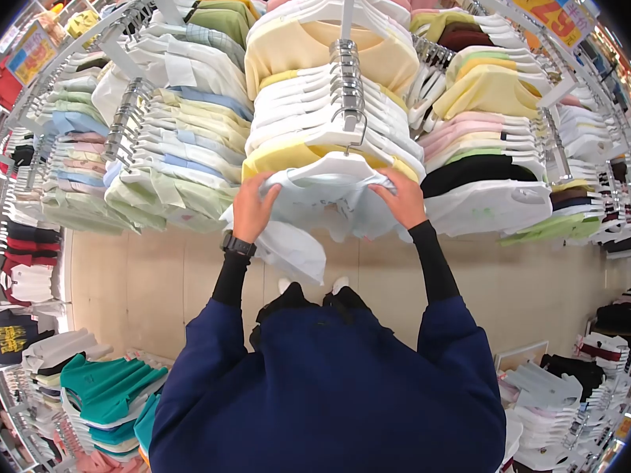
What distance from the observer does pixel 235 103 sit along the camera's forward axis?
1.883 ft

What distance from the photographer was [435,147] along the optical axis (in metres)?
0.614

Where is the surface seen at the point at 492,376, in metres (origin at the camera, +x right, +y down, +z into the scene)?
(0.267, 0.206, 0.243)

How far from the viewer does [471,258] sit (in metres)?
1.600

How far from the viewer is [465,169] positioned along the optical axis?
1.789ft

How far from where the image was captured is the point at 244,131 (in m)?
0.656

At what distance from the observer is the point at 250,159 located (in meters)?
0.509

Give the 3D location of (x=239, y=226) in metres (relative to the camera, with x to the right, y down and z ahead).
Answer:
(-0.129, -0.018, 0.400)

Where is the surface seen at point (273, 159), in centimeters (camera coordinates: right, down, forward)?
(-9.1, -16.7, 49.9)

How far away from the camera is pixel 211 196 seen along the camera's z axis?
51.1cm

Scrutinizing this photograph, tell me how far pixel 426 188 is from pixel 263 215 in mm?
491

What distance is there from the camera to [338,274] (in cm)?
149.3

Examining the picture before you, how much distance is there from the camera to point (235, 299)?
1.343ft

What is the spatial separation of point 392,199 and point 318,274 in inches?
10.07
